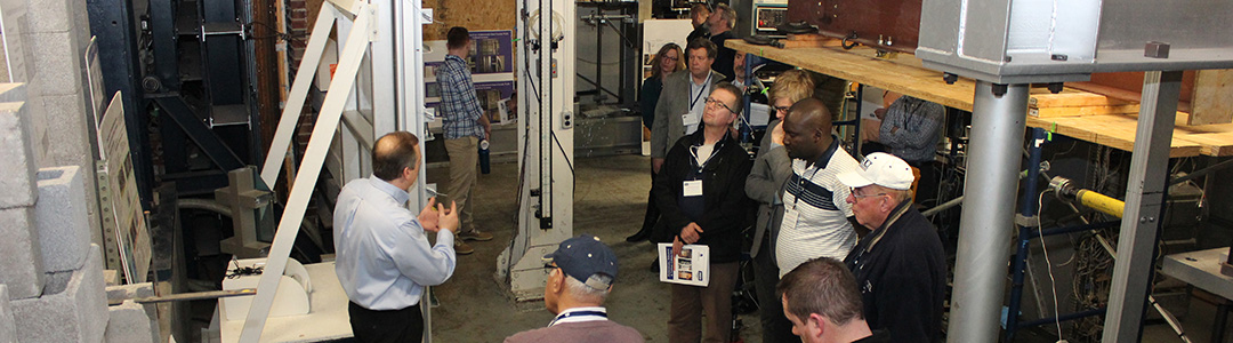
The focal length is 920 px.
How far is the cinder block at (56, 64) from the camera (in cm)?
317.8
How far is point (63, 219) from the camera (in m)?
2.082
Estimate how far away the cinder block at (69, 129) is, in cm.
324.6
